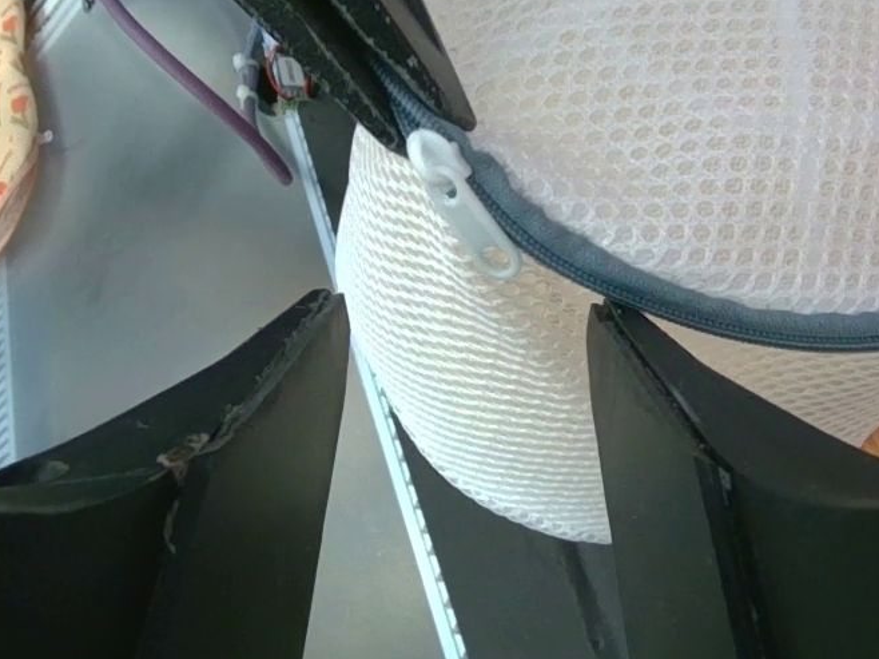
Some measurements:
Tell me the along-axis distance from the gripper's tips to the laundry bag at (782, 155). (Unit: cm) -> About 2.0 centimetres.
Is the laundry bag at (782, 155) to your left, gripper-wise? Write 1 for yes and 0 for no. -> 0
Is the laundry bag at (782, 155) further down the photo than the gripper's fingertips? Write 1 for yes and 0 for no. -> 0.
